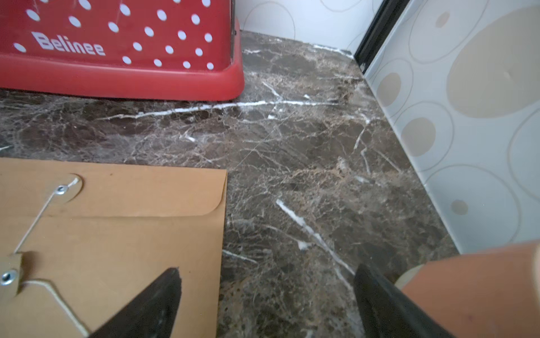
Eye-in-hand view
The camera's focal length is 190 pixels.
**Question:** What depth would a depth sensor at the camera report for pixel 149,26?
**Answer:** 147 millimeters

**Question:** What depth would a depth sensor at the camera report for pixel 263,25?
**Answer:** 361 millimeters

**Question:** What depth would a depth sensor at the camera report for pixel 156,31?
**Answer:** 150 millimeters

